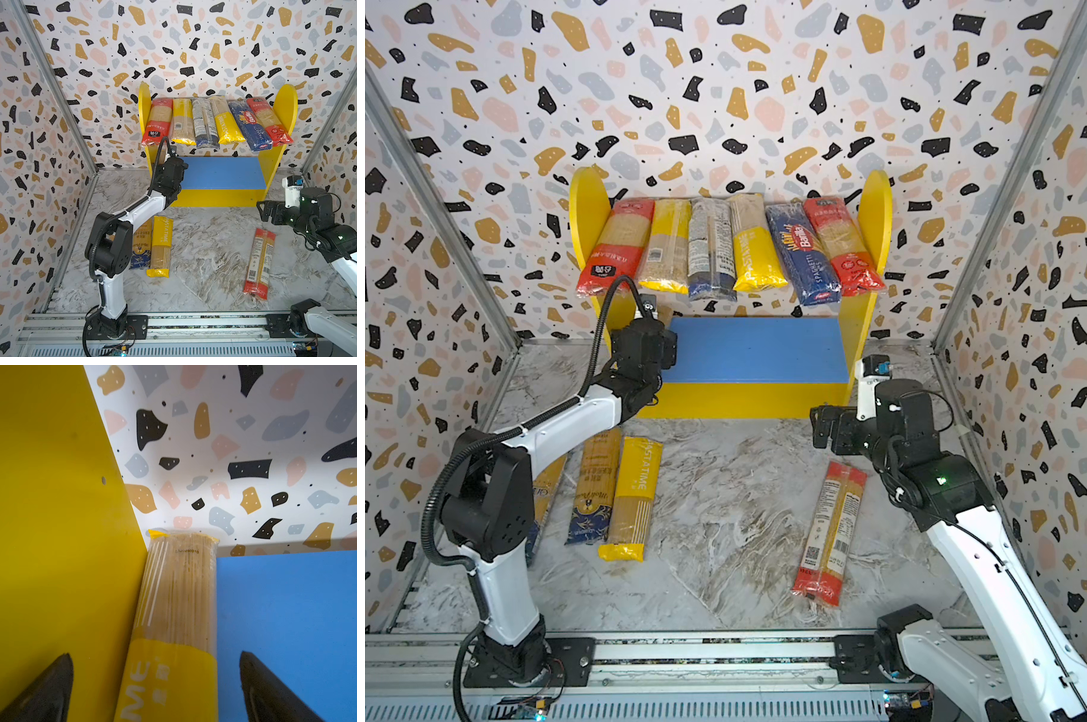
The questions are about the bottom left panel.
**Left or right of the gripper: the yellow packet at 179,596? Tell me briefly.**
Right for the yellow packet at 179,596.

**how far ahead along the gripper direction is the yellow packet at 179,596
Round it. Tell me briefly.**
Still 9 centimeters.

